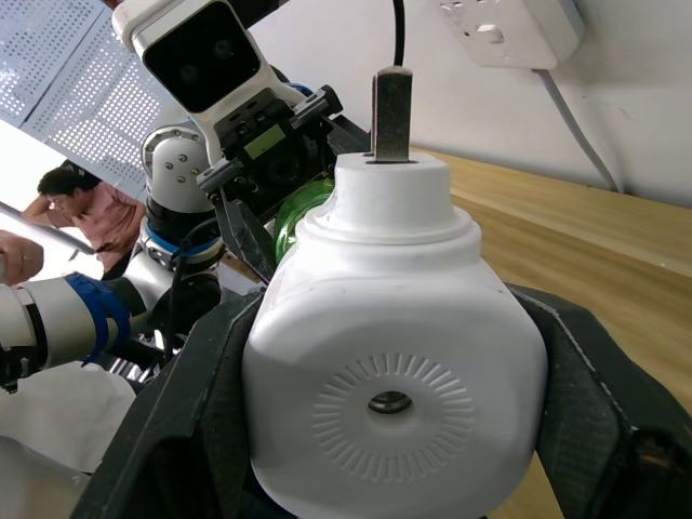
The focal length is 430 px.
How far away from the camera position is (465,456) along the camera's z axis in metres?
0.079

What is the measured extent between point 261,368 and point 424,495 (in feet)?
0.137

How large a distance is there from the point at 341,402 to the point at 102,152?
1.150 meters

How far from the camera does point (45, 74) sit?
36.91 inches

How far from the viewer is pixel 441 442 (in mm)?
78

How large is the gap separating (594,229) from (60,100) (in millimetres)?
1121

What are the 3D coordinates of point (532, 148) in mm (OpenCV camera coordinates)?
(197, -122, 453)

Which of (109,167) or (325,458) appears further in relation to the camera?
(109,167)

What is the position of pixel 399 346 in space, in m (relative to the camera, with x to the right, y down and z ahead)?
(0.008, 0.014, 0.071)

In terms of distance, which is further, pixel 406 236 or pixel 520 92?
pixel 520 92

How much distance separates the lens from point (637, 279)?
1.118 feet

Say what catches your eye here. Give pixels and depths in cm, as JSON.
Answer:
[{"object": "white mosquito repellent heater", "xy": [389, 356], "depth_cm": 7.2}]

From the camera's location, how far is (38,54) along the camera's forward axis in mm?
926

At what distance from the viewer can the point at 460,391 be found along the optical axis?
0.074 metres

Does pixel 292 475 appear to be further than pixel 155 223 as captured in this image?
No

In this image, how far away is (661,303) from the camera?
12.58 inches

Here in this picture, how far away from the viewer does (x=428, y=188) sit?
0.238 feet
